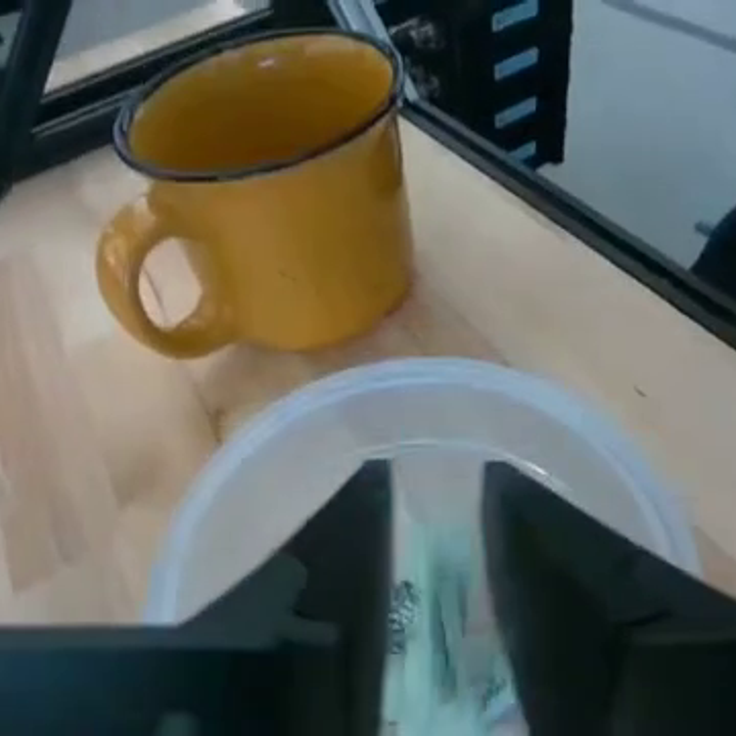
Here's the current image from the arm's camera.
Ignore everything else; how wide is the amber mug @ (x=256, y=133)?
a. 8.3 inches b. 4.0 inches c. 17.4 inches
b.
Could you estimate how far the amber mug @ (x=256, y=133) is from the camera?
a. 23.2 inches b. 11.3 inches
b.
